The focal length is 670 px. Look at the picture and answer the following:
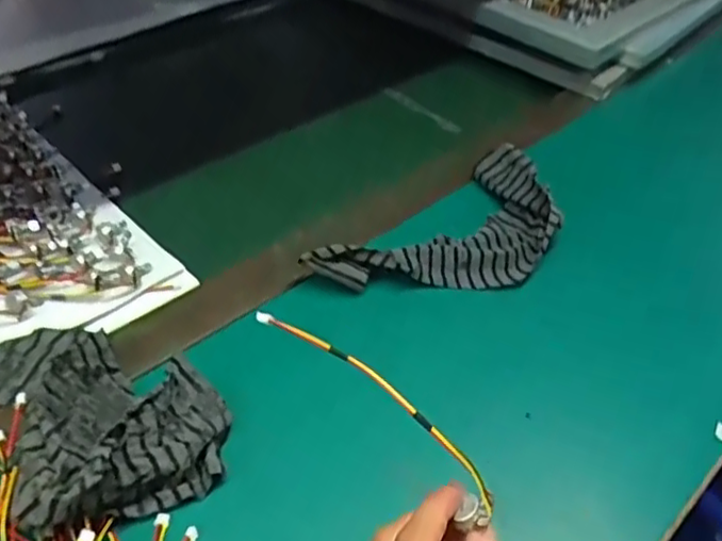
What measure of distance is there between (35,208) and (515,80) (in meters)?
0.612

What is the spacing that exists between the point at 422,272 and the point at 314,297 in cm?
8.8

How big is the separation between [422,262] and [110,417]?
0.837 feet

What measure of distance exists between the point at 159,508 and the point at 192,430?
4.6 centimetres

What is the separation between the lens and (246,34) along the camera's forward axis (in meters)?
1.014

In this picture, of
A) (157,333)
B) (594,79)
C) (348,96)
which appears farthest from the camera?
(348,96)

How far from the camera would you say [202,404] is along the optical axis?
1.349 feet

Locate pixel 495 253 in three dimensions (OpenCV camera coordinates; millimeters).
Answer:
(113, -14, 564)

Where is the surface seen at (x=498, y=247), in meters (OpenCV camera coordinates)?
(0.118, -0.020, 0.577)

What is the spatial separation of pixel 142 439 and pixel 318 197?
73.2cm

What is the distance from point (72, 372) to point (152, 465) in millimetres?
77

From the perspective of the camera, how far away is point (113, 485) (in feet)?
1.181

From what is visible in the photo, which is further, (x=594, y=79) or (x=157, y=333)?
(x=594, y=79)

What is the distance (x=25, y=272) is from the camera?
0.509 meters

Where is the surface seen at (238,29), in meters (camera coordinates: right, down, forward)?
(-0.188, -0.368, 1.024)

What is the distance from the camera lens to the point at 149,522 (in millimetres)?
377

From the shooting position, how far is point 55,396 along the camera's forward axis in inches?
14.94

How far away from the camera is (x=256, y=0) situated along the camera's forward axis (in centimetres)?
97.8

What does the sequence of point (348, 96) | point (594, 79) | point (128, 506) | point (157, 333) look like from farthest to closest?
point (348, 96) → point (594, 79) → point (157, 333) → point (128, 506)

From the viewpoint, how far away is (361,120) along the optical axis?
91.1cm

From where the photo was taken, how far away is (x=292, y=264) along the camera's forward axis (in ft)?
1.730

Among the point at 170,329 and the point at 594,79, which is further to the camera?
the point at 594,79

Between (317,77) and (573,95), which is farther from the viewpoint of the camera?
(317,77)
